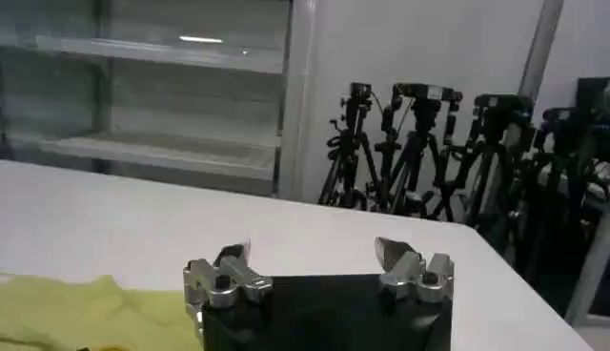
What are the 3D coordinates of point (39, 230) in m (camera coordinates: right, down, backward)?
(-0.372, 0.067, -0.431)

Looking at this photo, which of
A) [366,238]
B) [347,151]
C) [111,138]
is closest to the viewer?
[366,238]

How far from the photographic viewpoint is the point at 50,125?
1.226 meters

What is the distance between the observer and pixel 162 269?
375 mm

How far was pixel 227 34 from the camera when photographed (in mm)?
1396

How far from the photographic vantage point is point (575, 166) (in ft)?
3.600

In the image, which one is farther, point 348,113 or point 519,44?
point 519,44

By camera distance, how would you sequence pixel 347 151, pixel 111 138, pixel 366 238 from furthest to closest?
1. pixel 111 138
2. pixel 347 151
3. pixel 366 238

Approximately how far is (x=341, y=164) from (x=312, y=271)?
2.612 ft

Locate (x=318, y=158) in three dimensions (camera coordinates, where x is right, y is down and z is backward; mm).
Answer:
(51, -116, -1617)

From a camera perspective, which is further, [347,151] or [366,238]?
[347,151]

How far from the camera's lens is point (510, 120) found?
1.146 metres

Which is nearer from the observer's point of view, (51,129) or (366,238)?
(366,238)

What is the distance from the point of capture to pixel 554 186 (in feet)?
3.669

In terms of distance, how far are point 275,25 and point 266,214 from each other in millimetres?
1093

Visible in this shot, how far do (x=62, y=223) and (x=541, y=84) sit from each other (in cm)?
189.1

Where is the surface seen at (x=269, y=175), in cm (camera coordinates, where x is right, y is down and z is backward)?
(-13.7, -2.3, -109.6)

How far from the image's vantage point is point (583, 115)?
109.0 cm

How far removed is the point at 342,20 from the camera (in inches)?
58.03

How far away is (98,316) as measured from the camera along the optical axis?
0.956ft

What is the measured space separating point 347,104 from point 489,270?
83.8 centimetres

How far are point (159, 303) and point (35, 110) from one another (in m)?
1.261

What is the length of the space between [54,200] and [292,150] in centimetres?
98.4
